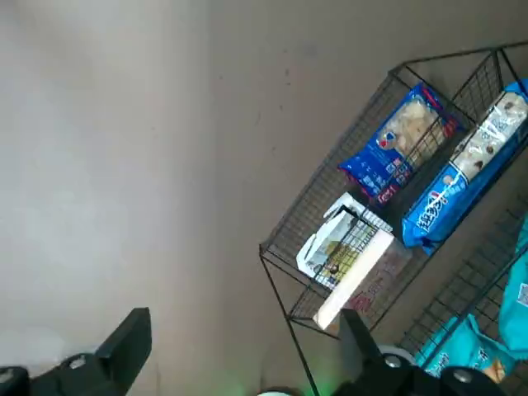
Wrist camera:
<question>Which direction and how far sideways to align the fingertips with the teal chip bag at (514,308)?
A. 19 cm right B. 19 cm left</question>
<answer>A. 19 cm right</answer>
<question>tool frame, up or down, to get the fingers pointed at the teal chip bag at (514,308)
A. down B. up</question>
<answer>A. down</answer>
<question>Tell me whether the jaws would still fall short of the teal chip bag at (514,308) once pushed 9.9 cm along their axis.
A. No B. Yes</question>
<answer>A. No</answer>
